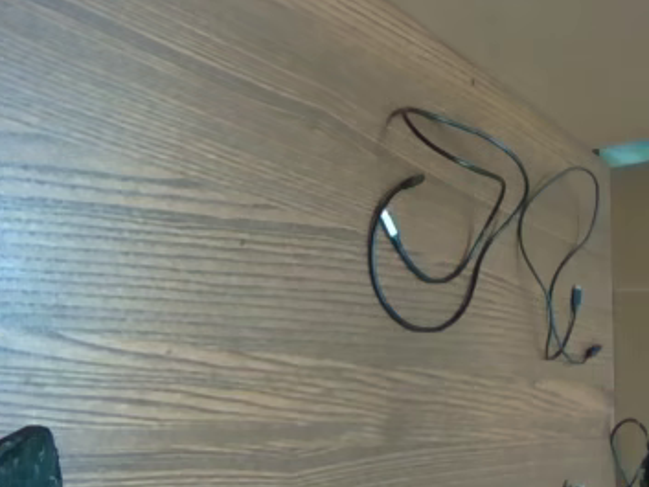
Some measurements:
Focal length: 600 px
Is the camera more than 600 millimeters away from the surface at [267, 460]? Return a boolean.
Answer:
false
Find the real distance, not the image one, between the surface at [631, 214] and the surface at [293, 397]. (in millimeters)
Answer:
734 millimeters
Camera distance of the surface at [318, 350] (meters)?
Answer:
0.514 meters
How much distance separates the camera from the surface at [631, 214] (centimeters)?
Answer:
96.1 centimeters
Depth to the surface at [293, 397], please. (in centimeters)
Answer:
49.0 centimeters
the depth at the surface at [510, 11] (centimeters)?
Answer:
63.1 centimeters
